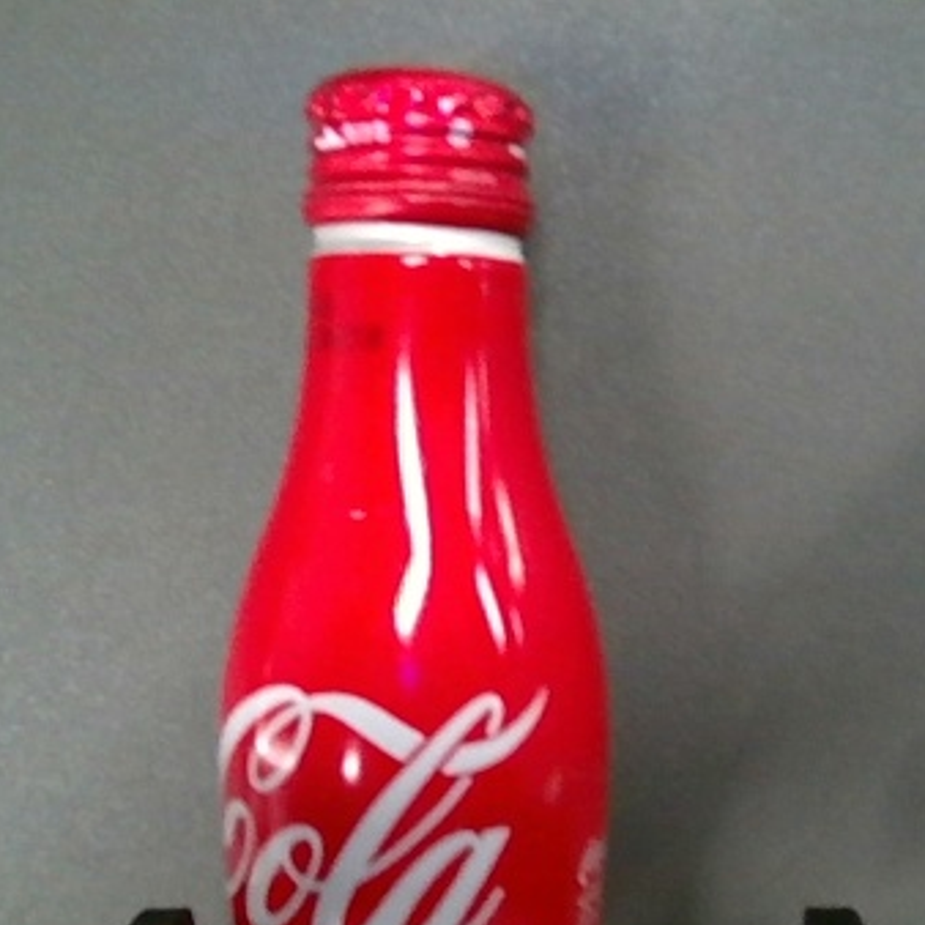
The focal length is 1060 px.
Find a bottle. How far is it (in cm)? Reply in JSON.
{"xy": [417, 691], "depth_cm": 11.8}
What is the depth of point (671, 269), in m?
0.16
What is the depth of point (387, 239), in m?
0.12
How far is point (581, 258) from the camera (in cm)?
15.9
